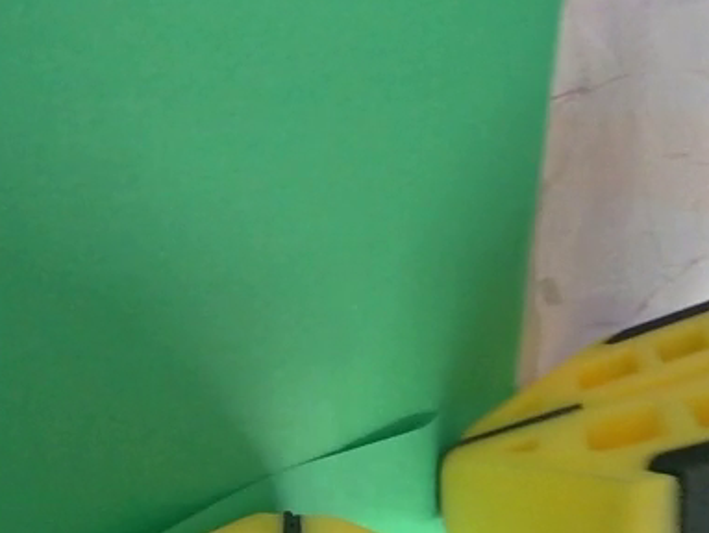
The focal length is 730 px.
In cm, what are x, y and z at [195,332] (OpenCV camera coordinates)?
(-1.8, 0.7, 7.9)

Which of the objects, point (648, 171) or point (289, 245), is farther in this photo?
point (648, 171)

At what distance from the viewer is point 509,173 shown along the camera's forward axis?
0.378 feet

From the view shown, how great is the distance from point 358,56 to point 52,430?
0.06 m

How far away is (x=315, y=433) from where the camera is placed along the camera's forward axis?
0.312 feet

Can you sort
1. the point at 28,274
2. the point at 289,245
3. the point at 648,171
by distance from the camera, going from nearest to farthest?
the point at 28,274 → the point at 289,245 → the point at 648,171

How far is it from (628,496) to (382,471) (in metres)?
0.04

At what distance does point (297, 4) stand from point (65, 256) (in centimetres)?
3.8

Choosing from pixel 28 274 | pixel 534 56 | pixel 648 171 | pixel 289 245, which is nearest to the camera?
pixel 28 274

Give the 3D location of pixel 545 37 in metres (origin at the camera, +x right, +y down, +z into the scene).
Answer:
(0.029, -0.035, 0.116)

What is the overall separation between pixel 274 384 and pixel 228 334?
1.0cm

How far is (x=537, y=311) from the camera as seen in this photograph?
129 mm

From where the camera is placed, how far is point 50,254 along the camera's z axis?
0.216 feet

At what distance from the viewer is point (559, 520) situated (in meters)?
0.09

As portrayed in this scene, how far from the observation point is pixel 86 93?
0.216ft

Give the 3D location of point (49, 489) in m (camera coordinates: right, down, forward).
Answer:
(-0.031, 0.022, 0.070)

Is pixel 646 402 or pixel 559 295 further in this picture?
pixel 559 295

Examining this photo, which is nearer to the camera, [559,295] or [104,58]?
[104,58]

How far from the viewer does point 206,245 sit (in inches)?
3.07

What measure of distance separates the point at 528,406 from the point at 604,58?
0.06 meters

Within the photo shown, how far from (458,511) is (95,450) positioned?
62 millimetres

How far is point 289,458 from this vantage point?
0.09 meters

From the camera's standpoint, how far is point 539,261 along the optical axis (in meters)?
0.13
